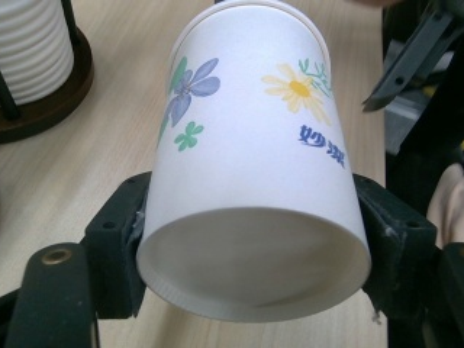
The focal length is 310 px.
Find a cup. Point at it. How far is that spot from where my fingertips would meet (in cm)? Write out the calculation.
Where the fingertips would meet: pixel (244, 192), depth ≈ 11.2 cm
Cup: pixel (253, 253), depth ≈ 6.9 cm
Forward = object depth − fingertip depth = 6.9 − 11.2 = -4.3 cm
Right of the fingertips ≈ -0.2 cm
Down from the fingertips ≈ 1.1 cm
Straight-line distance = √(forward² + right² + down²) = √((-4.3)² + (-0.2)² + 1.1²) = 4.4 cm
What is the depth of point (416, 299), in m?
0.069
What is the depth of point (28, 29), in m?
0.139
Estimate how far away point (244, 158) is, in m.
0.063
